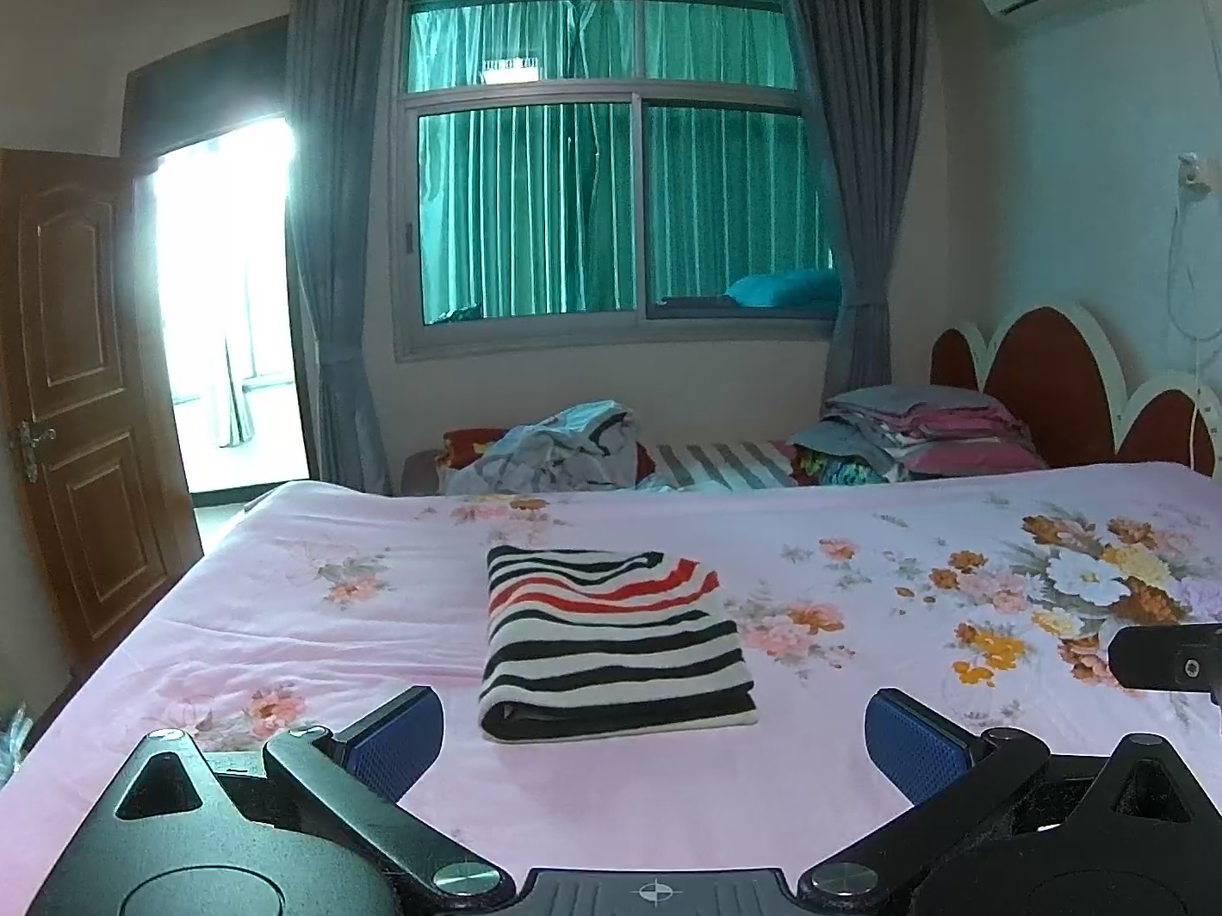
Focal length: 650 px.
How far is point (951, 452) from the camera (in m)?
1.49
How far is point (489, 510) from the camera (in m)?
0.92
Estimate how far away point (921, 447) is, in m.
1.51
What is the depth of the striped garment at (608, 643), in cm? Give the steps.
True span ≈ 21.6 cm
Edge pixels: (489, 643), (739, 643)
Span in pixels = 739 − 489 = 250 px
Depth = focal length × true span / span in pixels = 650 × 21.6 / 250 = 56.2 cm
